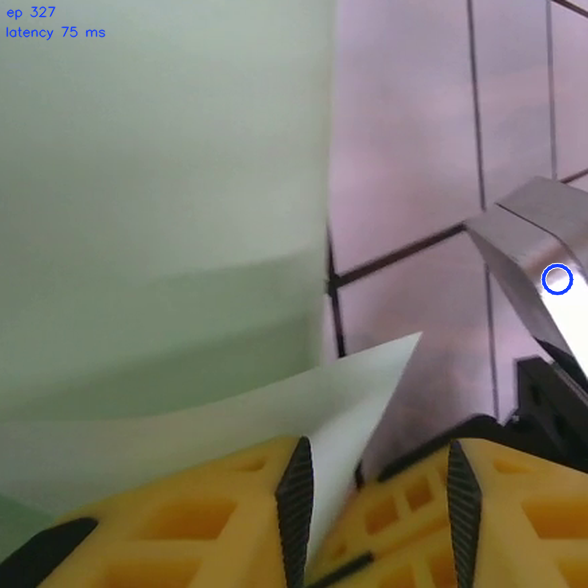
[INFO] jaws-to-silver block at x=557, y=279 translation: 3 centimetres to the right, then 3 centimetres up, then 2 centimetres forward
